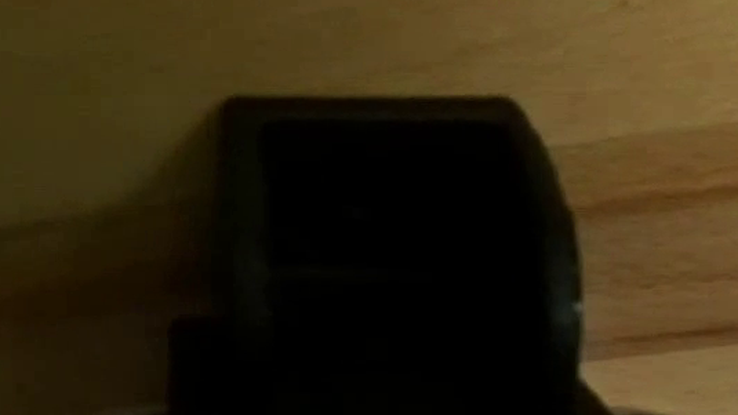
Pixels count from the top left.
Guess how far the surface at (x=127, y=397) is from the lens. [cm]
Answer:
18.5
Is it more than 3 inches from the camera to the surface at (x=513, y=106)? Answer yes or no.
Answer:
Yes.
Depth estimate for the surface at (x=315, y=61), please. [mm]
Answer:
148
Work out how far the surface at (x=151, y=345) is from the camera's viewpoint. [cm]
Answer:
17.8
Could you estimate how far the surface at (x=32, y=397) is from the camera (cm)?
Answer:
18.3
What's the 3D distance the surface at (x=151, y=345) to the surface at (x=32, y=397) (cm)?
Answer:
2.7
